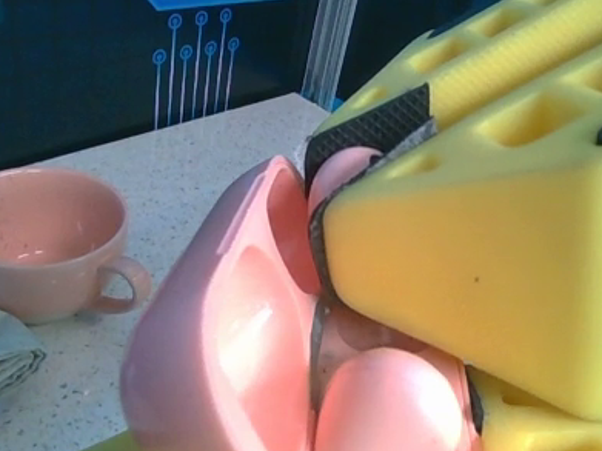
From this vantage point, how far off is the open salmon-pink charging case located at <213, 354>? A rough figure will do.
It's roughly 0.05 m from the lens.
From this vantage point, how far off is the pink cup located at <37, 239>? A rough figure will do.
It's roughly 0.50 m from the lens.
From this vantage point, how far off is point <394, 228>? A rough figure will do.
It's roughly 0.07 m from the lens.
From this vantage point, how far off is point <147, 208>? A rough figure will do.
It's roughly 0.60 m from the lens.
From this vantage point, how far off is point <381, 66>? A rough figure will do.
It's roughly 0.84 m from the lens.
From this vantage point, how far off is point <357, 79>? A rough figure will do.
It's roughly 0.87 m from the lens.
